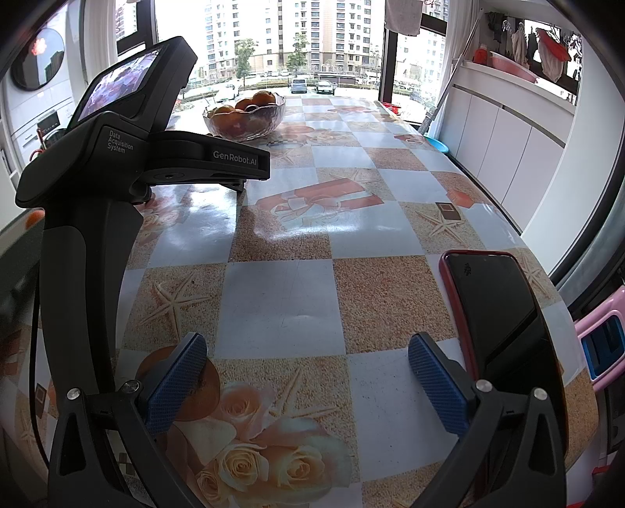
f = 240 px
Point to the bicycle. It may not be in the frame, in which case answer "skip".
skip
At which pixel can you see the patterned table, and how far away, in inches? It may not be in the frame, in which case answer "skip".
(281, 296), 5 inches
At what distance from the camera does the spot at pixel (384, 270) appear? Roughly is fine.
6 inches.
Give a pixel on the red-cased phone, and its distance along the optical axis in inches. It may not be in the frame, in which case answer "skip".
(496, 308), 4 inches
